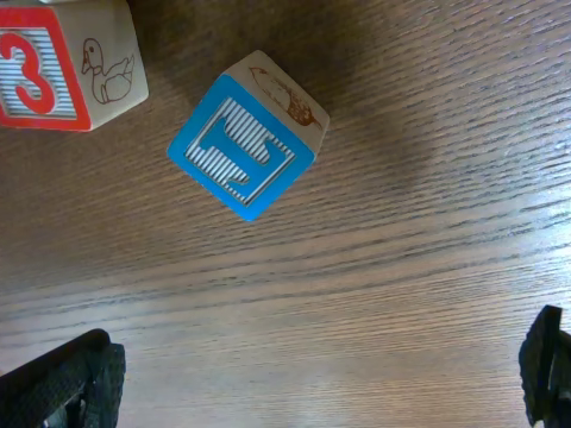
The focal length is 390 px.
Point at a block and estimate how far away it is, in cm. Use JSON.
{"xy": [244, 146], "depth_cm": 9.7}
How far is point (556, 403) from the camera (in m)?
0.080
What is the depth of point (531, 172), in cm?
11.9
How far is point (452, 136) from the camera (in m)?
0.117
